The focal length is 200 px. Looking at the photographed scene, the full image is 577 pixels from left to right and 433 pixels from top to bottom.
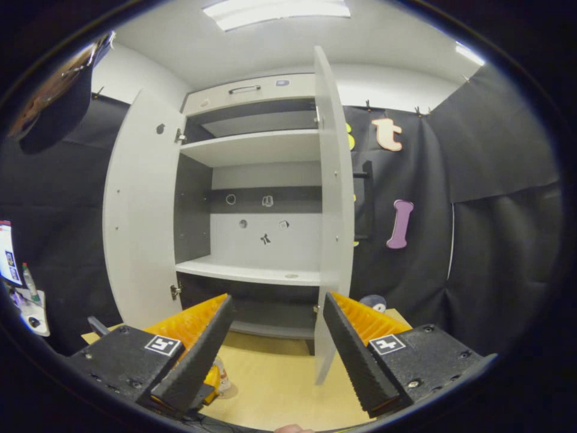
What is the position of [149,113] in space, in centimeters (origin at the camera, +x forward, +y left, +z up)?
(37.5, 39.8, 34.9)

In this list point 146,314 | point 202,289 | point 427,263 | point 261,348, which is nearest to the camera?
point 146,314

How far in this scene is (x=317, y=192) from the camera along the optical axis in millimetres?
763

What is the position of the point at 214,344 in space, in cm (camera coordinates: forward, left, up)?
(8.6, 4.3, -8.9)

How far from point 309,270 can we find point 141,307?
55.7 cm

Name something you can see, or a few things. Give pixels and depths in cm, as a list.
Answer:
- cabinet (250, 198): 80.9 cm

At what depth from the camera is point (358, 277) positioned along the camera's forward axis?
0.982 meters

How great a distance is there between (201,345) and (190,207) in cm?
68.5

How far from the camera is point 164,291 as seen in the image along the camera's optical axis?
1.536 feet

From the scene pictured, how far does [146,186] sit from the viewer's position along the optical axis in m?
0.425

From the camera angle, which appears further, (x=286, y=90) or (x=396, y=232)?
(x=396, y=232)

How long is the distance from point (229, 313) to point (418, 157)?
127.9cm

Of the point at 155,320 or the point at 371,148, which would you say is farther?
the point at 371,148

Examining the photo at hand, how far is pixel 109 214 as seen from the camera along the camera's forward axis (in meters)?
0.298

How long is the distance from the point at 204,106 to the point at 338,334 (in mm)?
776

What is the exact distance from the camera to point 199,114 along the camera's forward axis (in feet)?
1.843

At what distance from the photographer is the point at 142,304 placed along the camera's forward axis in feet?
1.196

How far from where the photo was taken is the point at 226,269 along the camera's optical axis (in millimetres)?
588
